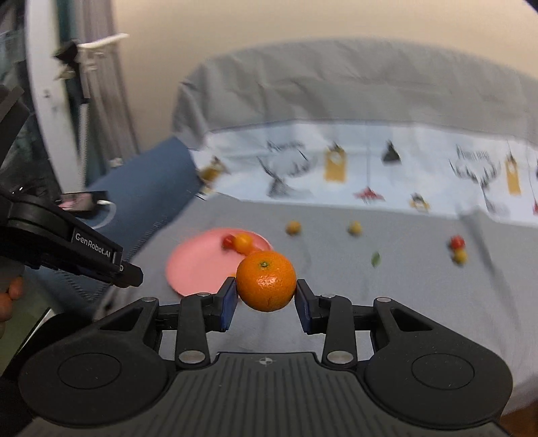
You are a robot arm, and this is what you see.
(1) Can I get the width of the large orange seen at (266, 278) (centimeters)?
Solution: The large orange seen at (266, 278) is roughly 3.1 centimetres across.
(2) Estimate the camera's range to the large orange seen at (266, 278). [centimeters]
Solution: The estimated depth of the large orange seen at (266, 278) from the camera is 12.3 centimetres.
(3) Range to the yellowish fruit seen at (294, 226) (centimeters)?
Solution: From the viewpoint of this photo, the yellowish fruit seen at (294, 226) is 53.4 centimetres away.
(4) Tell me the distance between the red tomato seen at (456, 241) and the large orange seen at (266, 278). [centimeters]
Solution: The estimated distance from the large orange seen at (266, 278) to the red tomato seen at (456, 241) is 47.9 centimetres.
